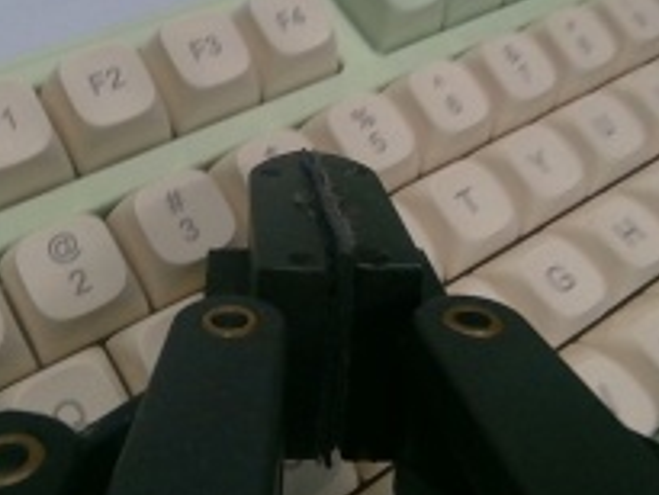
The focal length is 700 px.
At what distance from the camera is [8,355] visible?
90mm

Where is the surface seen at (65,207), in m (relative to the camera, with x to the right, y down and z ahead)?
(-0.042, -0.006, 0.107)

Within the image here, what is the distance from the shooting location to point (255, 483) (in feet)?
0.171

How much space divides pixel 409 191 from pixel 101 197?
0.172 feet

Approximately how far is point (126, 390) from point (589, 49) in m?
0.113

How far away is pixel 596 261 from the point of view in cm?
12.6

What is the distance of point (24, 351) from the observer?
0.094m

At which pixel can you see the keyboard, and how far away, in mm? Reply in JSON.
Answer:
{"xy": [586, 123], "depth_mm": 141}

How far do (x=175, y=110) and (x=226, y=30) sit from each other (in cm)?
1.7

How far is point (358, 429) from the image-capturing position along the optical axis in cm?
7.8

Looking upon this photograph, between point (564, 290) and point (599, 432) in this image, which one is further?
point (564, 290)

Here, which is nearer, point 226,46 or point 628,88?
point 226,46

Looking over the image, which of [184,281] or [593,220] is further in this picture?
[593,220]

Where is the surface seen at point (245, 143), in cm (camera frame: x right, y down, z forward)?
(-1.4, -1.7, 11.3)

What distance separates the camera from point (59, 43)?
0.526 feet

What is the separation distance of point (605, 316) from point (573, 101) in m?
0.047

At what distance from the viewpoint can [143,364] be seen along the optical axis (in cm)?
9.5

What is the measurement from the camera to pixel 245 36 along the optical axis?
0.411ft
